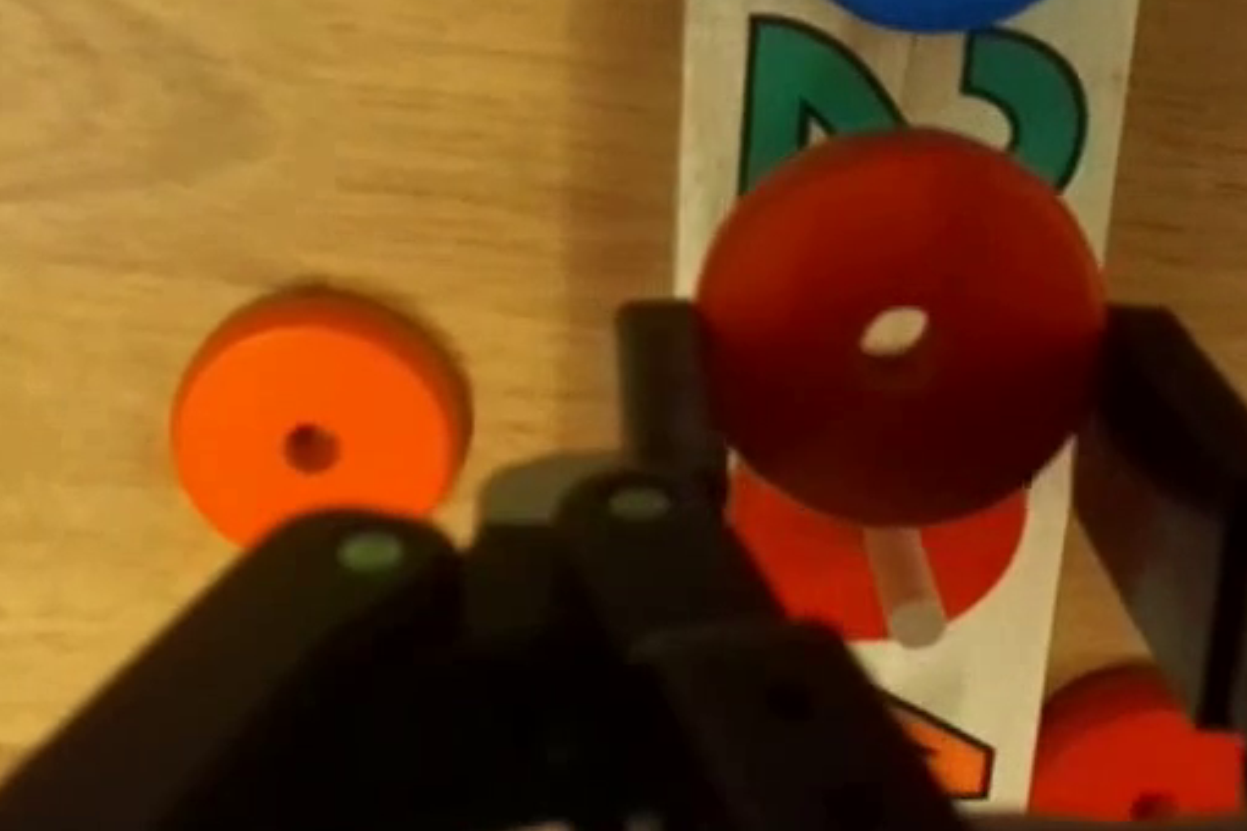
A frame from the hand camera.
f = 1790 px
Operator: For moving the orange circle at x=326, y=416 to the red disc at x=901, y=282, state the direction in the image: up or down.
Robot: up
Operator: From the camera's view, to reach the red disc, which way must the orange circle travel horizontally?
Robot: right
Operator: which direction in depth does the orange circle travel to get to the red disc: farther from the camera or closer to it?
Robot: closer
